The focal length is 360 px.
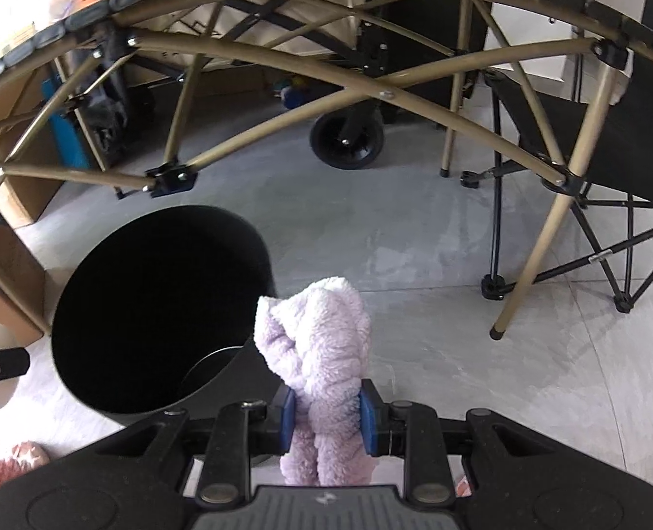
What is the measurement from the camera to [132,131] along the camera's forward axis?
78.3 centimetres

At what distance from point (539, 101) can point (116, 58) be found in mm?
430

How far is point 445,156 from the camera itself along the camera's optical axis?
76.0 cm

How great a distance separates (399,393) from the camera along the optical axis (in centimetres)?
48.4

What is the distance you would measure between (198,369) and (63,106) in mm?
637

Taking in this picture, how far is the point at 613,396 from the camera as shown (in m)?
0.437

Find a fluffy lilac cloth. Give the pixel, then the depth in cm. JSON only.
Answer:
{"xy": [316, 346], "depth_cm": 12.2}

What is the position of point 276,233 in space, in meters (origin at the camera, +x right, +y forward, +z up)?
(-0.098, 0.703, 0.062)

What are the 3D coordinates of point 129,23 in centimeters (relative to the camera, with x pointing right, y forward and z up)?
(-14.5, 19.4, 18.5)

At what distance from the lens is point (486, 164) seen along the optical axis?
32.96 inches

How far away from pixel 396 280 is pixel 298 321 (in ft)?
1.647

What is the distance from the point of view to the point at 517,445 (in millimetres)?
68

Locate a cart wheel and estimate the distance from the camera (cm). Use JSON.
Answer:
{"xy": [345, 139], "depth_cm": 76.0}

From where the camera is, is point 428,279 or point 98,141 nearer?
point 428,279

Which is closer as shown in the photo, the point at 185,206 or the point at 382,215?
the point at 185,206

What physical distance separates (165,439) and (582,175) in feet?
1.277

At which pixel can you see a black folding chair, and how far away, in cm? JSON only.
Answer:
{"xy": [617, 147], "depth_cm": 39.8}

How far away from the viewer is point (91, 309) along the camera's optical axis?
0.319m

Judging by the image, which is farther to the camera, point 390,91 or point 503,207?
point 503,207

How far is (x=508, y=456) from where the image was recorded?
0.197ft
